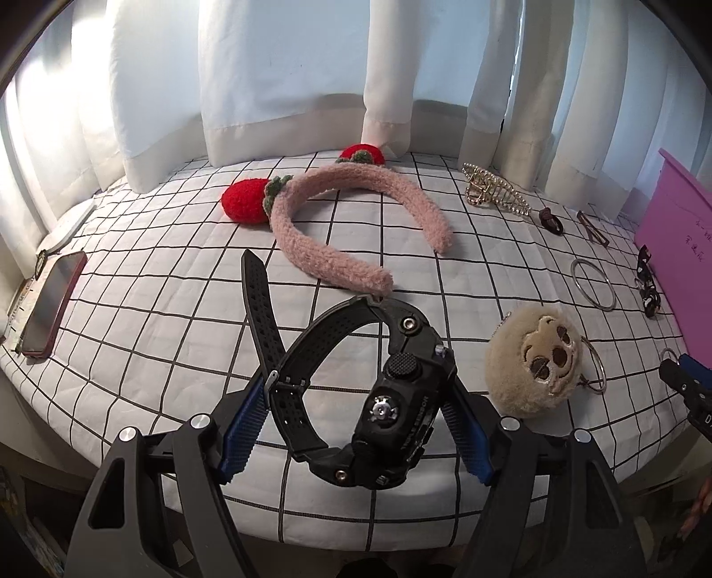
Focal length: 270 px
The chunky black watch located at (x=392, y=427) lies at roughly 6.4 cm from the camera.
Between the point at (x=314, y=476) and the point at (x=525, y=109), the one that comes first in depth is the point at (x=314, y=476).
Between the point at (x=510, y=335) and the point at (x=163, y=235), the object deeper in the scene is the point at (x=163, y=235).
